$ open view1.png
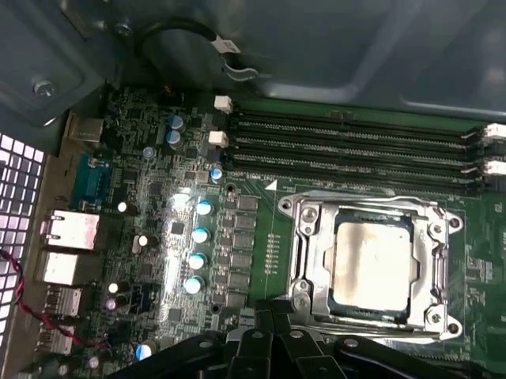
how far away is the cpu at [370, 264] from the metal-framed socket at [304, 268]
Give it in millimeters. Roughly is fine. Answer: roughly 35 mm
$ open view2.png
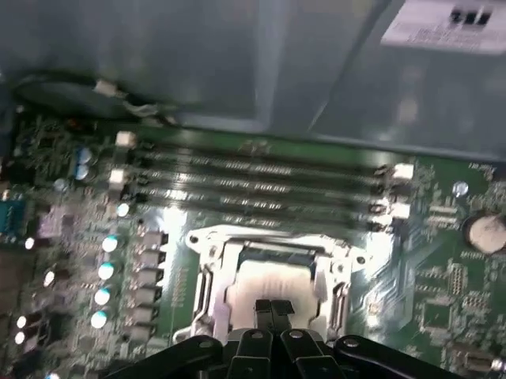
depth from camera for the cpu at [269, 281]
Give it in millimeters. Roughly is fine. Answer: roughly 169 mm
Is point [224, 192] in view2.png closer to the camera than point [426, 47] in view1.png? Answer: no
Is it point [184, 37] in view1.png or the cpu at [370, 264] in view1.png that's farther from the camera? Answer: the cpu at [370, 264] in view1.png
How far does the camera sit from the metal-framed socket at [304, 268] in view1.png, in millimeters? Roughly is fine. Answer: roughly 168 mm
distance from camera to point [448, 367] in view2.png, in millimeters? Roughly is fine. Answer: roughly 169 mm
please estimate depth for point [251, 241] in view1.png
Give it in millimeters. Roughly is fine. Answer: roughly 169 mm
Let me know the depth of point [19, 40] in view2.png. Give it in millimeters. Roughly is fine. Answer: roughly 108 mm
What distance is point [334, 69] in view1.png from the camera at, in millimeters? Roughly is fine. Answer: roughly 160 mm
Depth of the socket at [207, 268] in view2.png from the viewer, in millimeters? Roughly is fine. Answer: roughly 175 mm
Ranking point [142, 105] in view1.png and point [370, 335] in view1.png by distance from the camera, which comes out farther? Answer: point [142, 105] in view1.png
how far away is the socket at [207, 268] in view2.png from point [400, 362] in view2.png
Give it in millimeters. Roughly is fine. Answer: roughly 106 mm
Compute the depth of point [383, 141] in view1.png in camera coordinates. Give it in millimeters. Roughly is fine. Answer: roughly 182 mm
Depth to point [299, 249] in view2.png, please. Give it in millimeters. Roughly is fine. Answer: roughly 175 mm
